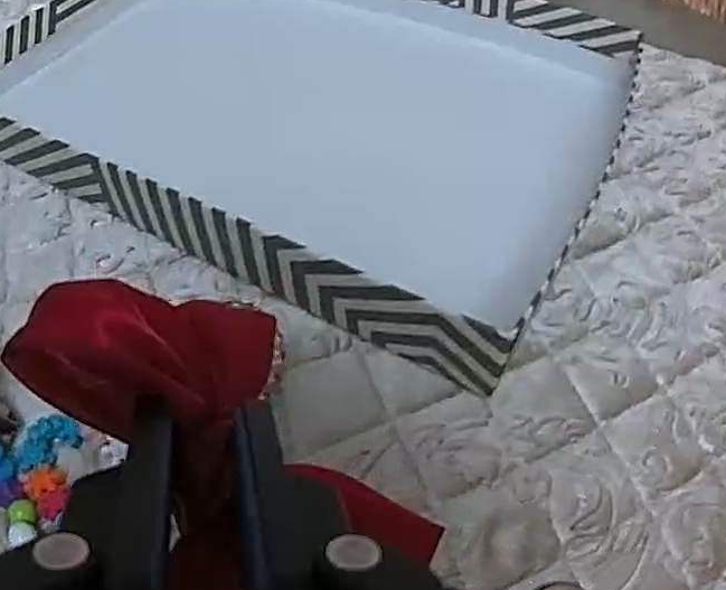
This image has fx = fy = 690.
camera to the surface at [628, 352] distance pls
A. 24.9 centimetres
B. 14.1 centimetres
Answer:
A
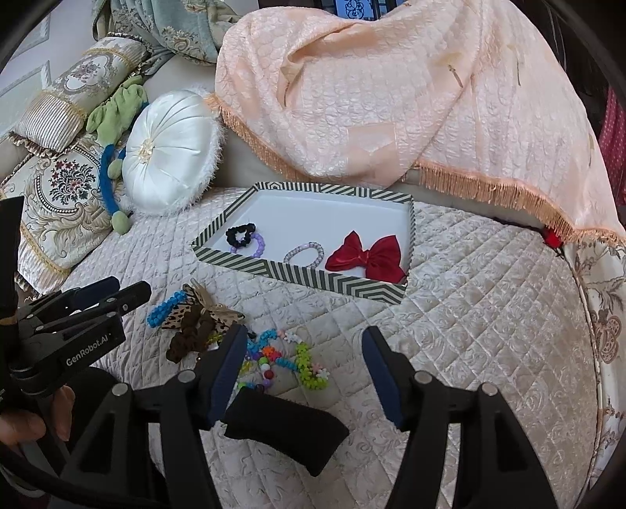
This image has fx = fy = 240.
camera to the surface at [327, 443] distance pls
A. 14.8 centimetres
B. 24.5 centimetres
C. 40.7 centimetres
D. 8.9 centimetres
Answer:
A
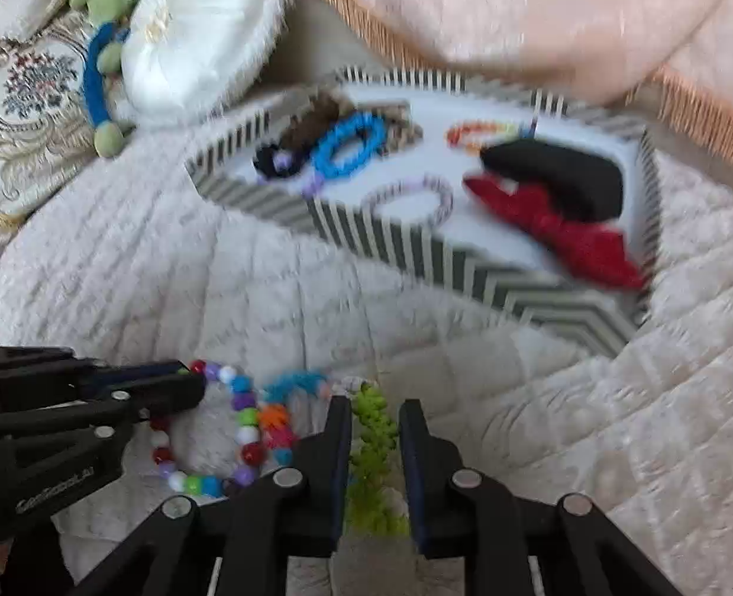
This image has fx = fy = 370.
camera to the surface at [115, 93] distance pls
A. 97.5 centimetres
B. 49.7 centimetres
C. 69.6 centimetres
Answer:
B
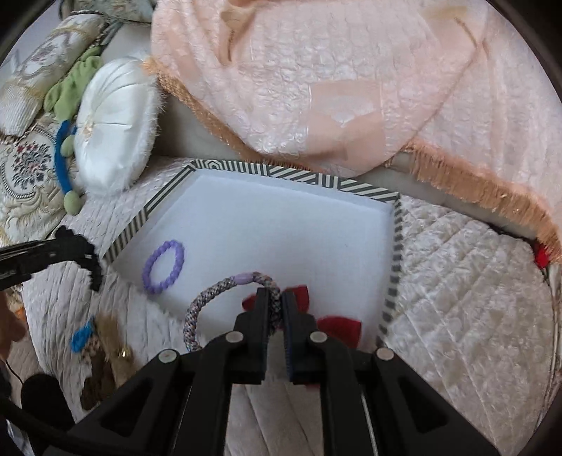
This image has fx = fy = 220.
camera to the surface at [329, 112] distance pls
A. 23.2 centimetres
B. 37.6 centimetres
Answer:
A
